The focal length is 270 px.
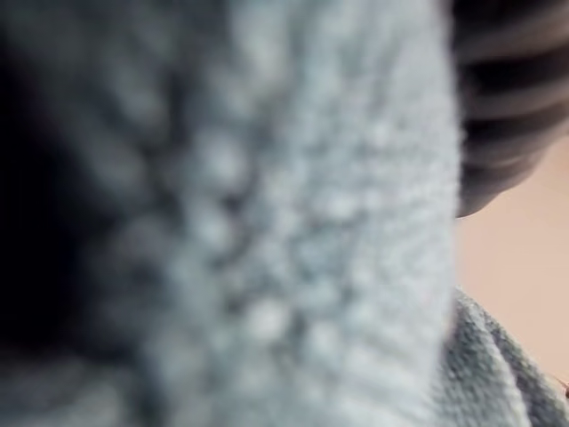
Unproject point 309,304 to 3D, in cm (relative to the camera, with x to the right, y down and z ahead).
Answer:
(0.2, 0.9, 2.9)

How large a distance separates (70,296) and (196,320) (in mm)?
10

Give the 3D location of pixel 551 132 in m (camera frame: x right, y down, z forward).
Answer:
(0.072, -0.025, 0.074)

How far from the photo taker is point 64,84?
22 mm

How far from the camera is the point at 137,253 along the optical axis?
0.03 meters

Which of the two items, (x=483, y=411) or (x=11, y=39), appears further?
(x=483, y=411)

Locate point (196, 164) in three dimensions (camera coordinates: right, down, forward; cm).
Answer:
(-0.9, -0.6, 2.6)

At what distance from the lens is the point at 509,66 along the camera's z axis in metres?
0.06

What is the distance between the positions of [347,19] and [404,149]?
0.73 inches

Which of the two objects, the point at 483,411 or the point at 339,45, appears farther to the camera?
the point at 483,411

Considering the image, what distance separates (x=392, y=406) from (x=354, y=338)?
0.01m

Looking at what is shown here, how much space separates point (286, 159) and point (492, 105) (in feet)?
0.21

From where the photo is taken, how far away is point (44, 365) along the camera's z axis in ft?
0.07

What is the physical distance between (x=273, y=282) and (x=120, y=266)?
14 mm

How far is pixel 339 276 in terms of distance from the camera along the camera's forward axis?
3.2 cm

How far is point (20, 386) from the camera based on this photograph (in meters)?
0.02

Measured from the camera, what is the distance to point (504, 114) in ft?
0.22

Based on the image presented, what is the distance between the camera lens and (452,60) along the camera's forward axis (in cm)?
5.3

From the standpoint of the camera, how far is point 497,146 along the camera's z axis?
7.7cm

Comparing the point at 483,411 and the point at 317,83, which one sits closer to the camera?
the point at 317,83
